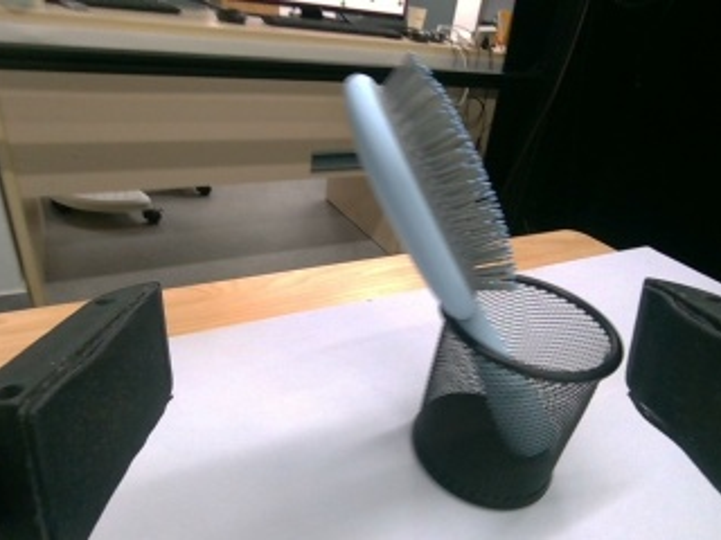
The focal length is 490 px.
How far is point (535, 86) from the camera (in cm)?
133.0
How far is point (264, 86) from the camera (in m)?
1.313
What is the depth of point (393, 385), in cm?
33.3
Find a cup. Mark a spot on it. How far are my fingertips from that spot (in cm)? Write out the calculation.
Where the fingertips would meet: at (389, 302), depth ~ 11.4 cm
Cup: at (503, 401), depth ~ 22.6 cm
Forward = object depth - fingertip depth = 22.6 - 11.4 = 11.2 cm
Right of the fingertips ~ 6.2 cm
Down from the fingertips ~ 5.4 cm
Total distance = sqrt(forward**2 + right**2 + down**2) = sqrt(11.2**2 + 6.2**2 + 5.4**2) = 13.9 cm
